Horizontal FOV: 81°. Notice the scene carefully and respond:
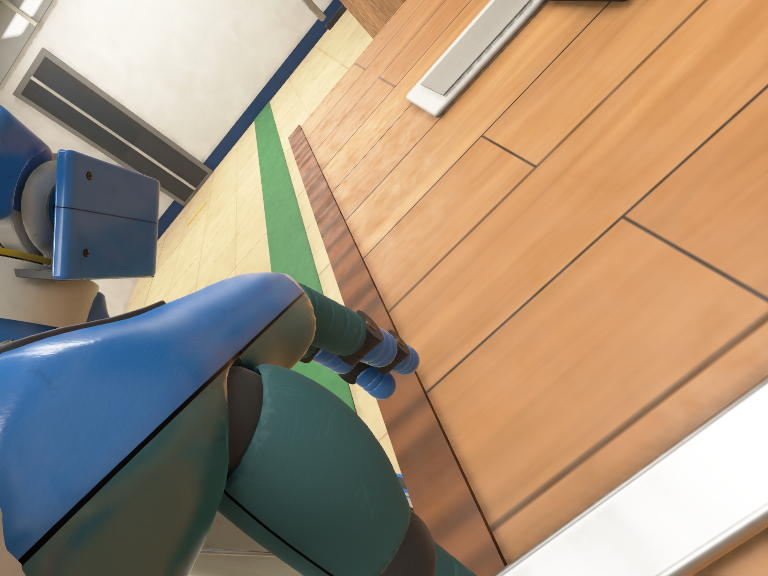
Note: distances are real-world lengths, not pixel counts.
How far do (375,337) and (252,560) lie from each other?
648mm

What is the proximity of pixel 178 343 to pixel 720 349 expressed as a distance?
302mm

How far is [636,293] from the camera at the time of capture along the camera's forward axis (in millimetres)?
320

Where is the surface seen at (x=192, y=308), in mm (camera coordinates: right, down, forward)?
(-39, 4, 91)

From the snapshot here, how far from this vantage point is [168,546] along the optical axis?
2.38 inches

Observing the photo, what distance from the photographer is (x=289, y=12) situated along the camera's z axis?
20.414 feet

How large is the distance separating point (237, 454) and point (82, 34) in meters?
7.600

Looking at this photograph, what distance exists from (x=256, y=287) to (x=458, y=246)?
395mm

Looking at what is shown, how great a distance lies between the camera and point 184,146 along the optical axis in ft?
22.197

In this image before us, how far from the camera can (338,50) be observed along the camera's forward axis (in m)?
5.196

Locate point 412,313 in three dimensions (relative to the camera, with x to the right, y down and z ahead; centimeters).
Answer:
(3.1, 2.7, 48.5)

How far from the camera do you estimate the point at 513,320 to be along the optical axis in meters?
0.384

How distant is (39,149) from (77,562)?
43.1 cm

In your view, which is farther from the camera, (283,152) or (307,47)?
(307,47)

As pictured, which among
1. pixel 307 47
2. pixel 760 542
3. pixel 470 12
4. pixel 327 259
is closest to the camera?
pixel 760 542

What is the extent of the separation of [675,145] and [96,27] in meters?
7.409

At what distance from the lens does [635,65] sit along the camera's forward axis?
1.448ft

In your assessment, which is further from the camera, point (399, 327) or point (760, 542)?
point (399, 327)

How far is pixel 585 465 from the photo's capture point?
0.285 m

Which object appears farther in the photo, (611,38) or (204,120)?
(204,120)

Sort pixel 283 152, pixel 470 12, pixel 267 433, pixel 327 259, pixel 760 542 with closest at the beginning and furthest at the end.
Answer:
pixel 267 433 < pixel 760 542 < pixel 470 12 < pixel 327 259 < pixel 283 152

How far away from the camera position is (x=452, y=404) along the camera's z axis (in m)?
0.384

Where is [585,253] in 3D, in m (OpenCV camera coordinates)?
(0.165, -0.028, 0.368)
